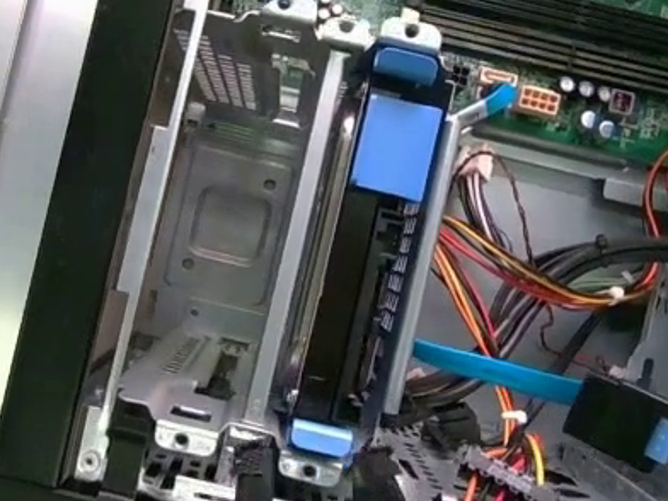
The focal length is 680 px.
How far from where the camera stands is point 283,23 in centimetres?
18.7

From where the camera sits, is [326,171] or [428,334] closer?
[326,171]

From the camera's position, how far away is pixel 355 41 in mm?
185

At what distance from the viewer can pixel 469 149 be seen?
1.100 ft

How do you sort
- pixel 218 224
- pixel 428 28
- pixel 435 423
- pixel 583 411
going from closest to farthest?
pixel 583 411 → pixel 428 28 → pixel 435 423 → pixel 218 224

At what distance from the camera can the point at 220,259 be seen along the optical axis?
33.7cm

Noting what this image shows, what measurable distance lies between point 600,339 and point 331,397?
21.0 centimetres

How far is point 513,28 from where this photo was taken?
1.075 feet

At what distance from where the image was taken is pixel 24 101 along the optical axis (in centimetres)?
33.1

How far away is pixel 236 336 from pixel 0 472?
0.576 feet

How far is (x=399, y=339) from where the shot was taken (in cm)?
20.0

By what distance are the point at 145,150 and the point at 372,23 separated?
0.624ft

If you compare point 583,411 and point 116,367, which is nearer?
point 583,411

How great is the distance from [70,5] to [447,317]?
0.250 metres

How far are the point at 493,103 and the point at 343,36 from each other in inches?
4.66

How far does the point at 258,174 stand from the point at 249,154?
0.011 metres

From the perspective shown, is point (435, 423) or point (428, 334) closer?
point (435, 423)

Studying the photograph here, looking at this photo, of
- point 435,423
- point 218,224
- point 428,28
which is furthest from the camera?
point 218,224

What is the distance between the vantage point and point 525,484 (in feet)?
0.586

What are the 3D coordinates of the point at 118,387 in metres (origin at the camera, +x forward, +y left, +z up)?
(0.175, 0.057, -0.036)

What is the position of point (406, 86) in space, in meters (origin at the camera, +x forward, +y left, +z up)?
(0.190, -0.020, 0.046)

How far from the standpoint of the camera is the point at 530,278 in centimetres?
27.7

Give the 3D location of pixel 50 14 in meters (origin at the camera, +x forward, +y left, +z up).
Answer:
(0.331, 0.147, 0.123)
